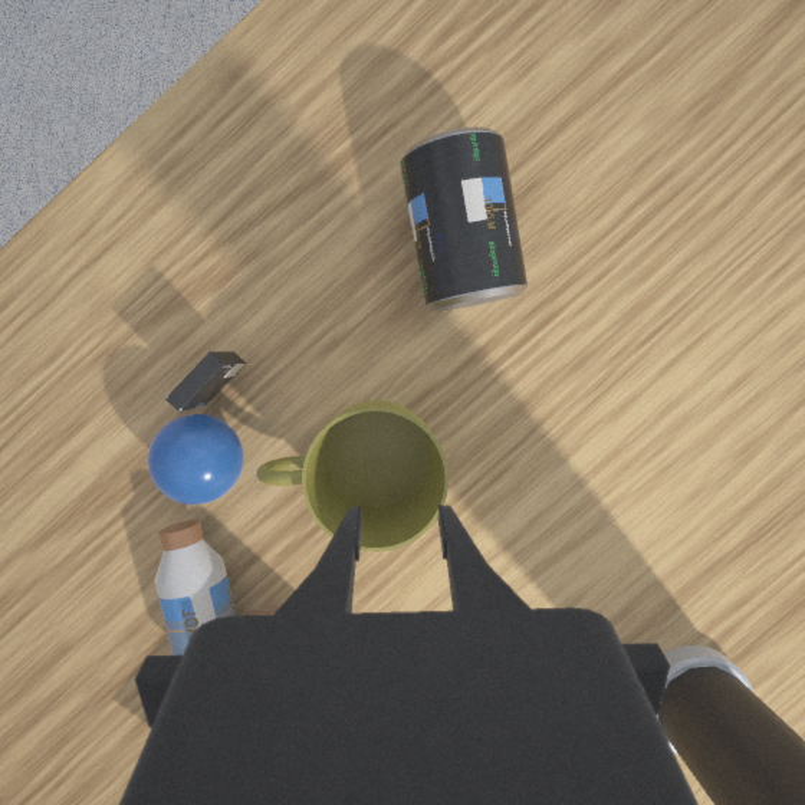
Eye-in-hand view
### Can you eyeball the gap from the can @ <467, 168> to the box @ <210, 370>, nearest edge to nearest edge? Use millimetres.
146 mm

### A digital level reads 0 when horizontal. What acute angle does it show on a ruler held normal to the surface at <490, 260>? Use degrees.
78°

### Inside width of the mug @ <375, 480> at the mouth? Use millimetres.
90 mm

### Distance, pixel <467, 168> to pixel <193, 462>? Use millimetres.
267 mm

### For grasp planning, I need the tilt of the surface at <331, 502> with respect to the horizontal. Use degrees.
88°

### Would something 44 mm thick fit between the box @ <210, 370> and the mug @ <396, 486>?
yes

